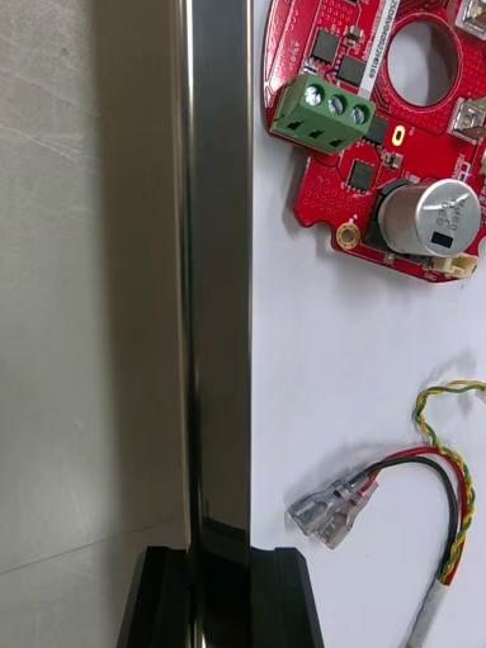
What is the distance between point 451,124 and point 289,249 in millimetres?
48

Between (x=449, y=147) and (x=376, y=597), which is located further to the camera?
(x=376, y=597)

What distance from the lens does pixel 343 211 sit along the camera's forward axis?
0.394ft

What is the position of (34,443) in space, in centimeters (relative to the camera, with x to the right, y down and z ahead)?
(-4.6, 2.6, 10.8)

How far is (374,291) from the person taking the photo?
14.1 centimetres

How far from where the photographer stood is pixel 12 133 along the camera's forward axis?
0.093 metres

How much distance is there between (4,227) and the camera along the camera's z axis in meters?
0.096

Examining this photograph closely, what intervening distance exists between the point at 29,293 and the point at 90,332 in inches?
0.60

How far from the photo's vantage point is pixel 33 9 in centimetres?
9.0

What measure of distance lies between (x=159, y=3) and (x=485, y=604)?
0.776ft

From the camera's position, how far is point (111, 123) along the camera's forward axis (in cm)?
10.0

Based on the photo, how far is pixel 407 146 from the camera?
0.119m

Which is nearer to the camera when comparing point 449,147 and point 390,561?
point 449,147

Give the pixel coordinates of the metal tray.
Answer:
(217, 232)

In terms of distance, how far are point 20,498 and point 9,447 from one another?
0.042 ft

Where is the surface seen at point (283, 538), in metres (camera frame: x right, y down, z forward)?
(0.012, 0.063, 0.148)

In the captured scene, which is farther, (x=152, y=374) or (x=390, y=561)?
(x=390, y=561)

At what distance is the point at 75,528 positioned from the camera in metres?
0.117
